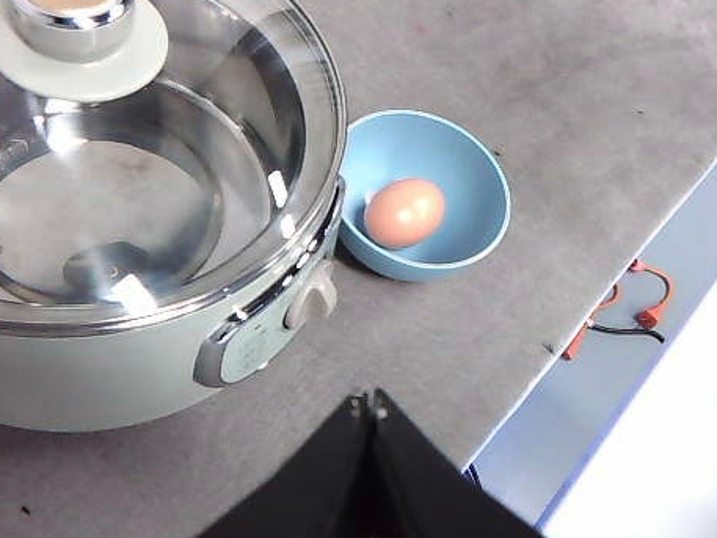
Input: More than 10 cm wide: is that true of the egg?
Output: nope
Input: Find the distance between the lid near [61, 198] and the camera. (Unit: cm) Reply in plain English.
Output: The camera is 39.8 cm from the lid near [61, 198].
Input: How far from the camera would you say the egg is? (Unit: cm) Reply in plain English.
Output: Depth: 44.1 cm.
